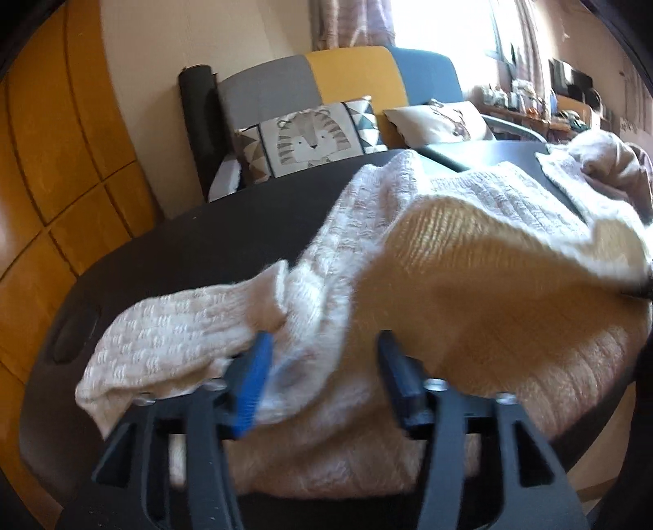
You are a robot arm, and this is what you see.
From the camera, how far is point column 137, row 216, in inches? Maybe 34.0 in.
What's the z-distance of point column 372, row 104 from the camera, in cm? Around 81.1 cm.
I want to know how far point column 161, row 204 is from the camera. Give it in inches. Roughly 43.2 in from the viewpoint.
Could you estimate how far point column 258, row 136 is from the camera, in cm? The depth is 74.3 cm.
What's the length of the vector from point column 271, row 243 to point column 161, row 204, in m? About 1.155 m, straight-line.
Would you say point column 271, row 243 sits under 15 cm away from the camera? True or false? false
